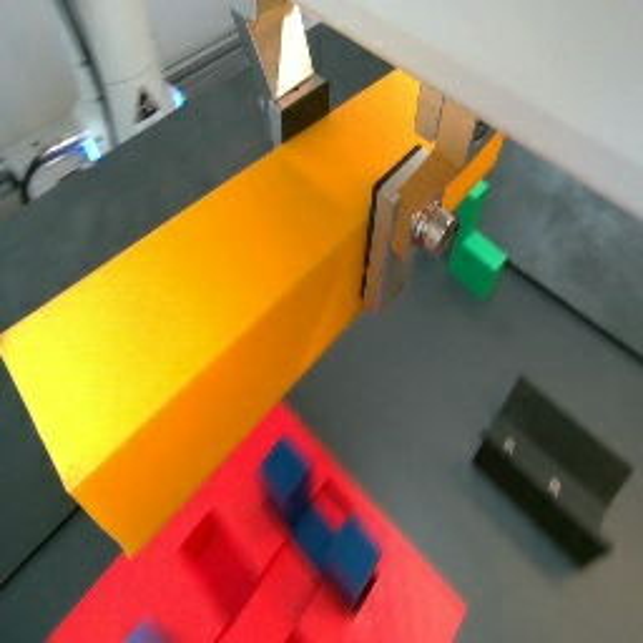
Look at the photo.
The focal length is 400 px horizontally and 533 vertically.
Work out how far the surface at (94, 448) is from the camera's viewpoint. No need to be exact.
=> Roughly 0.08 meters from the viewpoint.
How much distance lies between the surface at (31, 460) and the surface at (518, 568), point to point? No need to be exact.
=> Around 0.47 meters.
Could you work out the distance between the surface at (237, 327) and the surface at (242, 209)? No need to be exact.
=> It's about 0.04 meters.
Can you tell how far the surface at (518, 568) is from the camera? No need to be exact.
=> Estimated at 0.37 meters.
What's the distance from my viewpoint to the surface at (237, 327)? No need to be exact.
=> Depth: 0.10 meters.
Which is the more faraway one, the surface at (31, 460) or the surface at (162, 360)?
=> The surface at (31, 460) is more distant.
Depth of the surface at (478, 275) from the viewer? No need to be exact.
=> It's about 0.51 meters away.
